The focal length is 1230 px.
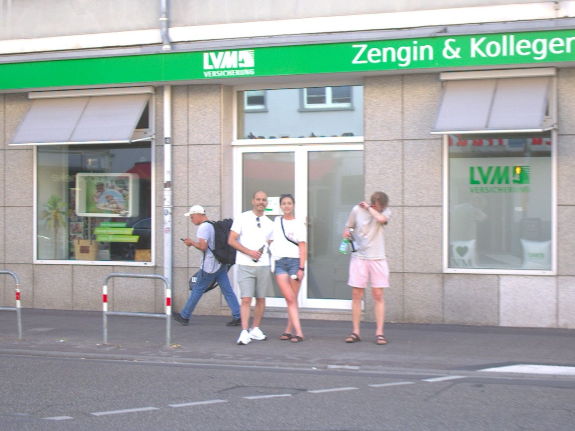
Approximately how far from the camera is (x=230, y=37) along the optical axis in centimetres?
1736

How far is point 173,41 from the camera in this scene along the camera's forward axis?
17.7 m

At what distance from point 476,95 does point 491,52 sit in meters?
0.66

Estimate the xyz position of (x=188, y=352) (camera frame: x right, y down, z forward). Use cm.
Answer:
(-115, 159, 1430)

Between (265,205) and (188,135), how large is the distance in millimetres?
3421

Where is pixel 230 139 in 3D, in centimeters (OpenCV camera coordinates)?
(-80, -107, 1736)

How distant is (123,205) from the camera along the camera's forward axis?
1880cm

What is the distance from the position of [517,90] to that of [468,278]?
2463mm

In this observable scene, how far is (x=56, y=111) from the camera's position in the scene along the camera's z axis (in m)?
18.5

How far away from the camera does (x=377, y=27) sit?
16397mm

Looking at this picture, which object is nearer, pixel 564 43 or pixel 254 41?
pixel 564 43

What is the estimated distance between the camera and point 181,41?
17.7 meters

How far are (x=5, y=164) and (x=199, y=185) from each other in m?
3.49

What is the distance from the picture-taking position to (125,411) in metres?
9.92

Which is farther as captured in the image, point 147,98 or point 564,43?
point 147,98

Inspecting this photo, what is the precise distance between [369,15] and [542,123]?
116 inches

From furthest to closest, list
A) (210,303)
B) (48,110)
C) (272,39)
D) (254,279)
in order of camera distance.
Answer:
(48,110) > (272,39) > (210,303) > (254,279)

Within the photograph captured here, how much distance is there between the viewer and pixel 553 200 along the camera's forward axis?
1543 centimetres

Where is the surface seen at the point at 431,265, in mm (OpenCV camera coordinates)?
(1880, 645, 16070)

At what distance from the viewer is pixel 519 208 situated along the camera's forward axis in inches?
614

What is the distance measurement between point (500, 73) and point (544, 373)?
424cm

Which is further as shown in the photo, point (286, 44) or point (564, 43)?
point (286, 44)

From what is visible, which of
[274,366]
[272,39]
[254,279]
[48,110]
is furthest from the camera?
[48,110]
